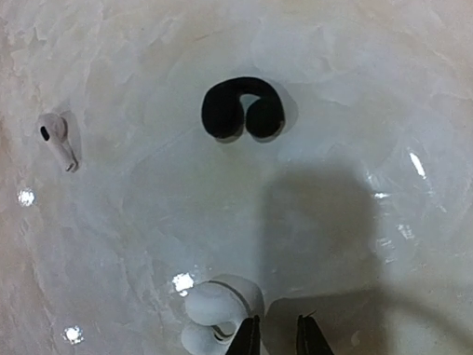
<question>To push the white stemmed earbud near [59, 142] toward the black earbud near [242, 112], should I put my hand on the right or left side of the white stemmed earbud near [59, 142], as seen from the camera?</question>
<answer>left</answer>
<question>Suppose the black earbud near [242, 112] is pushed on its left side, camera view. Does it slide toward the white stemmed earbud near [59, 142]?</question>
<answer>no</answer>
